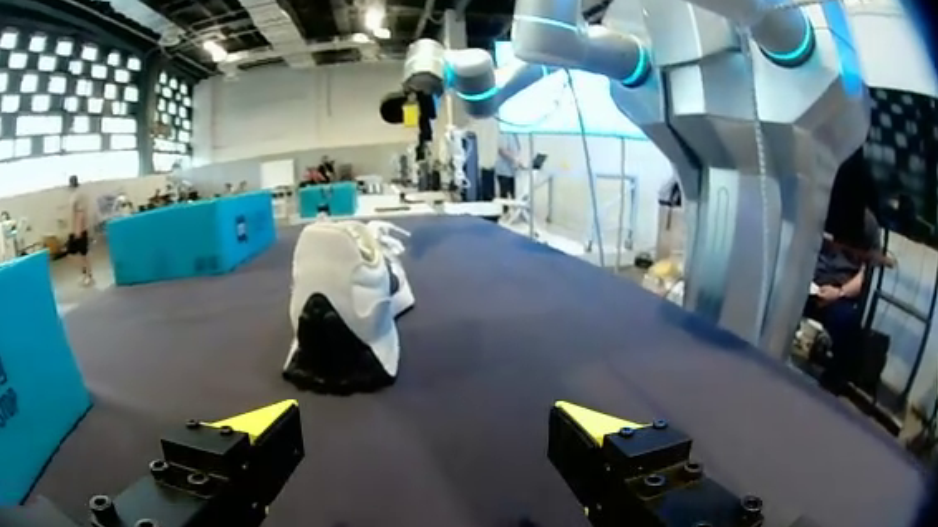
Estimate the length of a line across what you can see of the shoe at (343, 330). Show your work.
Actual size: about 12.6 cm
Opposite edges: (339, 394), (352, 224)
Size in pixels = sqrt((352 - 339)^2 + (394 - 224)^2) = 170 px
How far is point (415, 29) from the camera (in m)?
5.835
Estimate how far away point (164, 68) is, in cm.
469.9
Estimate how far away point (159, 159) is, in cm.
517.4
